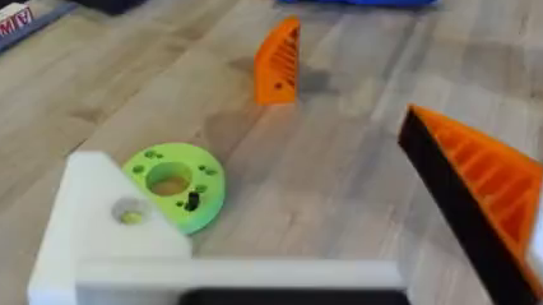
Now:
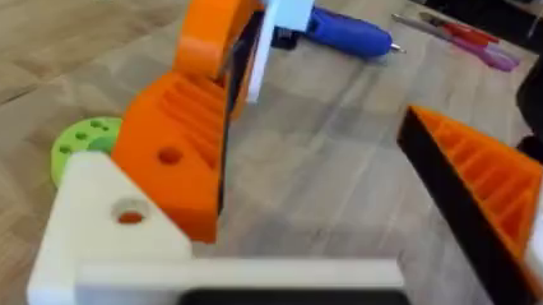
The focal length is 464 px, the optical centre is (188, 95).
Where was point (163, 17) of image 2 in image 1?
[199, 28]
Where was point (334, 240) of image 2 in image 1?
[414, 212]
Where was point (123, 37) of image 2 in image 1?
[163, 61]
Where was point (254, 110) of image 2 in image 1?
[304, 97]
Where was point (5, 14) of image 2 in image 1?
[55, 71]
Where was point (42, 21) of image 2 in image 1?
[88, 67]
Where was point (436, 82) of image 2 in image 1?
[505, 10]
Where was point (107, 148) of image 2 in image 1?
[166, 174]
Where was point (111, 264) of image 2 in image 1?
on the gripper
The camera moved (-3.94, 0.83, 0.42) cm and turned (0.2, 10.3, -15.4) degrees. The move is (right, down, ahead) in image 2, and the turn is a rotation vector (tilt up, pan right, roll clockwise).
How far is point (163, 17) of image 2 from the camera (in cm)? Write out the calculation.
Same point in image 1: (199, 28)
Lens distortion: small
Corrected for the turn = (199, 28) rotated by (-0.2, -10.3, 15.4) degrees = (133, 23)
Shift in x = 133 − 163 = -30 px
Pixels from centre = 133 − 188 = -55 px
Depth = (focal length × move right − pixels from centre × move ahead) / shift = (464 × (-3.94) − (-55) × 0.42) / (-30) = (-1828.16 − (-23.1)) / (-30) = -1805.06 / (-30) = 60.2 cm
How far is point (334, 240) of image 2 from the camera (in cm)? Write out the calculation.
Same point in image 1: (414, 212)
Lens distortion: small
Corrected for the turn = (414, 212) rotated by (-0.2, -10.3, 15.4) degrees = (283, 248)
Shift in x = 283 − 334 = -51 px
Pixels from centre = 283 − 188 = 95 px
Depth = (focal length × move right − pixels from centre × move ahead) / shift = (464 × (-3.94) − 95 × 0.42) / (-51) = (-1828.16 − 39.9) / (-51) = -1868.06 / (-51) = 36.6 cm
